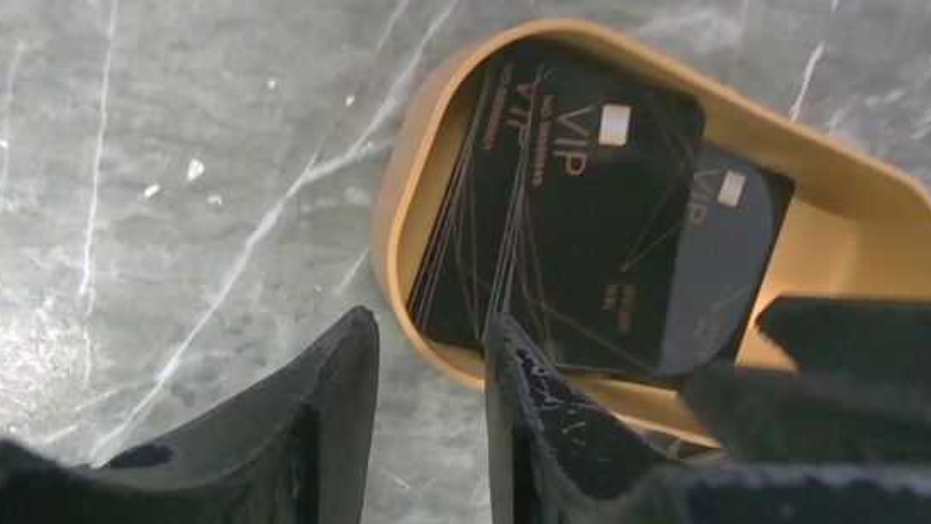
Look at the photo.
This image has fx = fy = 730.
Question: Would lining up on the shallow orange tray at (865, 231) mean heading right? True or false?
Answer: True

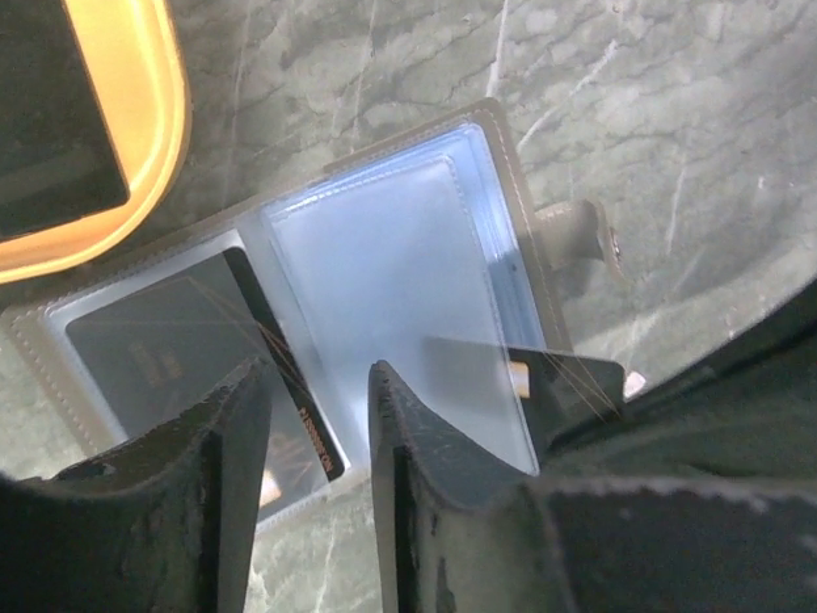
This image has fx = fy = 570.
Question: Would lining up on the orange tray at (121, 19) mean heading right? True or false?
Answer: False

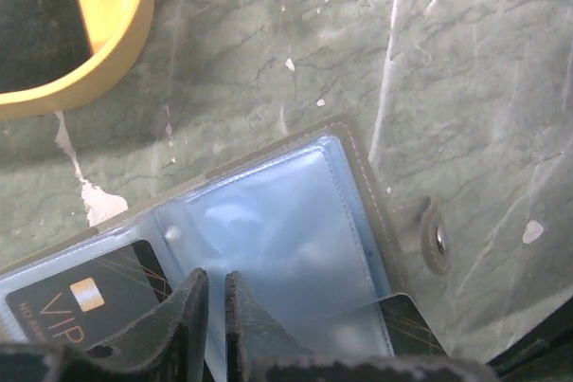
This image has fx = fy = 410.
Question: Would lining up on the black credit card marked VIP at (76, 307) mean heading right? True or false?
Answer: False

